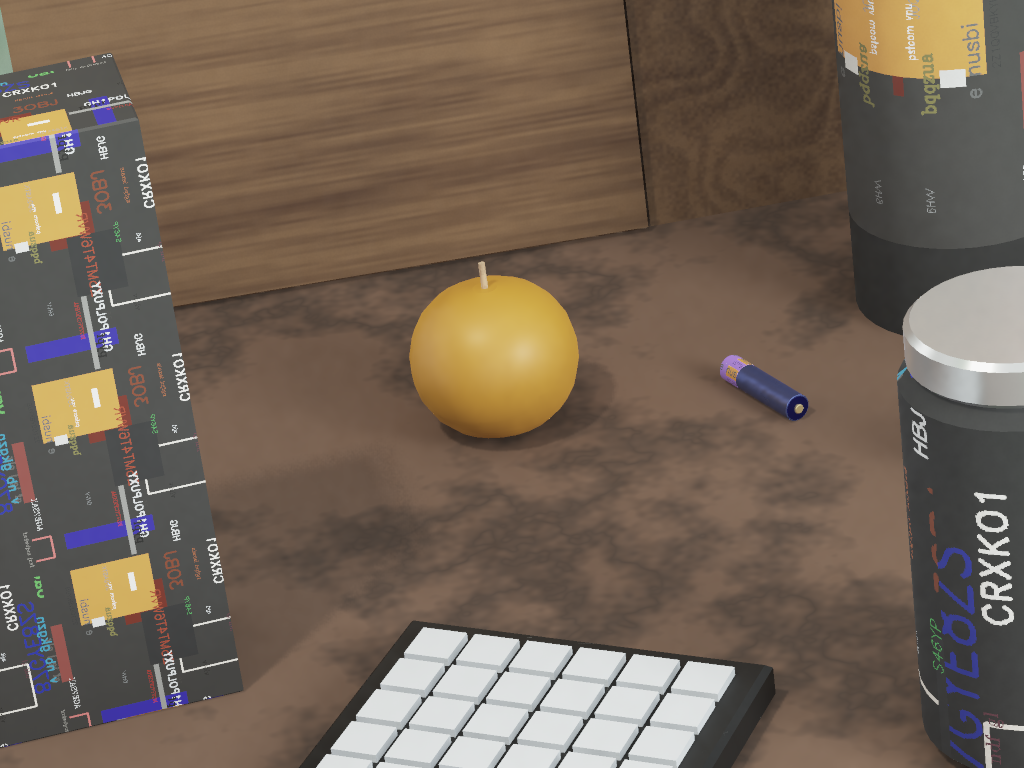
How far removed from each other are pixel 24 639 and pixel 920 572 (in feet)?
0.981

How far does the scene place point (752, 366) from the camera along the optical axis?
1325 millimetres

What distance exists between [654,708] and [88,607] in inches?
7.52

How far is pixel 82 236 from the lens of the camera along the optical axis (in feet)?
3.605

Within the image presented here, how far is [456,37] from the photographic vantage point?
55.47 inches

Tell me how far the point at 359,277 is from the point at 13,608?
1.124ft

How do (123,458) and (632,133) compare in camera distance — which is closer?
(123,458)

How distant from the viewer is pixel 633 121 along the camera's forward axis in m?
1.436

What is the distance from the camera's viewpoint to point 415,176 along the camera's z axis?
1434mm

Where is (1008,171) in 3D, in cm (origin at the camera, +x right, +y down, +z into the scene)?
(18.6, -8.0, 131.3)

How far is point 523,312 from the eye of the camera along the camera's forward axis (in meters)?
1.292

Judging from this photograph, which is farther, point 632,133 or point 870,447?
point 632,133

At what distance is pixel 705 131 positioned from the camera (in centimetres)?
145.1

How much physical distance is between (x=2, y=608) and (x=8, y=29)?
31.7 centimetres

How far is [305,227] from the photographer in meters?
1.438

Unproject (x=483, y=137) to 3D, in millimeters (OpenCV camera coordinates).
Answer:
(-12, -101, 1431)

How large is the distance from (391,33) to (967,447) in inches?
17.56

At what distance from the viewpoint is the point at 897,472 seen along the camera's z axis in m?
1.264

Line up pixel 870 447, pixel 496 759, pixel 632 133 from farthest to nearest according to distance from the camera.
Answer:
1. pixel 632 133
2. pixel 870 447
3. pixel 496 759

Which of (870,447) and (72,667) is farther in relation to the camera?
(870,447)

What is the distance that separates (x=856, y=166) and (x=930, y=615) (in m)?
0.306

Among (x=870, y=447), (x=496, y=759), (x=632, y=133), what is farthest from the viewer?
(x=632, y=133)

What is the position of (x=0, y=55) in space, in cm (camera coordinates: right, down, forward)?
(-28.9, -18.6, 198.5)
